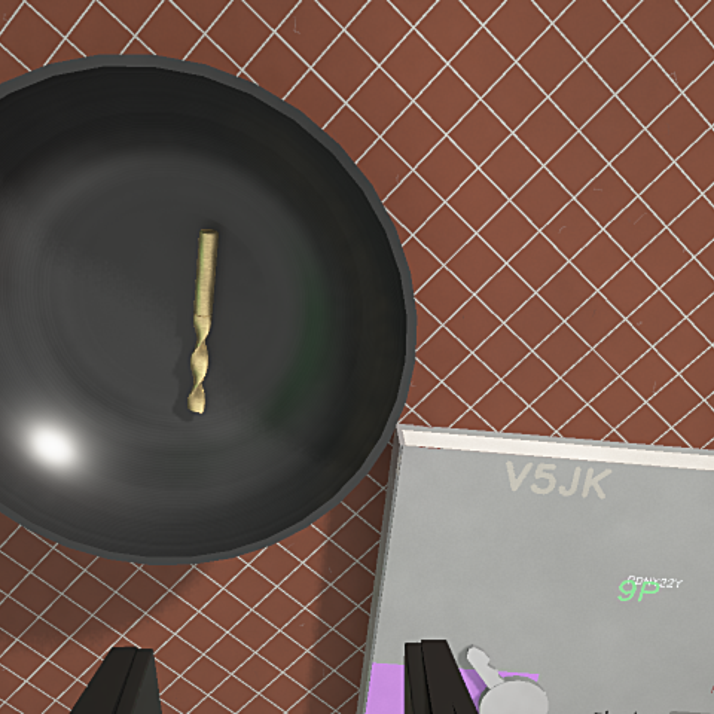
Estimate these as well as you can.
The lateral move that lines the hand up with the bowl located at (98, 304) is 2.9 inches to the left.
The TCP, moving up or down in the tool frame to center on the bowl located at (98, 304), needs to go 0.3 inches up.
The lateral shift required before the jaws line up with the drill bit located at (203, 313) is 1.5 inches to the left.
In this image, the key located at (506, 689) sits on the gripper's right.
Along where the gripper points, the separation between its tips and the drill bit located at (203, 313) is 6.3 inches.
